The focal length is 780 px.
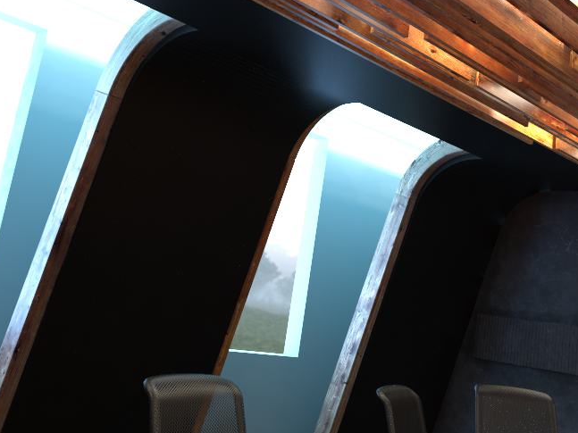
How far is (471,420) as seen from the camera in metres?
8.32

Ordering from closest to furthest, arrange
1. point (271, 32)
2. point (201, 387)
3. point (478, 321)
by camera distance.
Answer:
point (201, 387)
point (271, 32)
point (478, 321)

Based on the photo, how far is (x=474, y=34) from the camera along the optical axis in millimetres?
3709

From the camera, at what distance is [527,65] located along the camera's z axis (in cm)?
404

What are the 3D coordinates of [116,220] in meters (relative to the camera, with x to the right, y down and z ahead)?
(-1.14, 0.02, 5.25)

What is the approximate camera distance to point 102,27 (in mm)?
6236

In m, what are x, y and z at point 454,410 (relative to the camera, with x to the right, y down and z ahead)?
(1.72, 1.99, 8.48)

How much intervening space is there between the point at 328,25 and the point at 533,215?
5.03 metres

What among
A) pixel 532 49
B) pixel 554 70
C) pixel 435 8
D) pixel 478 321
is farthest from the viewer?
pixel 478 321

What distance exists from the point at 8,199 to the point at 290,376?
3417 millimetres

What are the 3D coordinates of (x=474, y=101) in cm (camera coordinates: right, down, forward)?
(119, -74, 497)

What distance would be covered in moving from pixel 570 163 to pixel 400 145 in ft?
9.03

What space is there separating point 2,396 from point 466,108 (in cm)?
345

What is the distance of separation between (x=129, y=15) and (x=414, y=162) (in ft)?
9.63

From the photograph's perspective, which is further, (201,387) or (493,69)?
(493,69)

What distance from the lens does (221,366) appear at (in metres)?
6.31

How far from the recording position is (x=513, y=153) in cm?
654

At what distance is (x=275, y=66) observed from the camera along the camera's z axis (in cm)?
511

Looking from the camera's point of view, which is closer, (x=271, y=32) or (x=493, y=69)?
(x=493, y=69)

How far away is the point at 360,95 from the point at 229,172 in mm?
1119

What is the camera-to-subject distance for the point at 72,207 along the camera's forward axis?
5039mm

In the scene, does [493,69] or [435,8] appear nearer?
[435,8]

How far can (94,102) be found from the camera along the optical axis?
5.05 metres
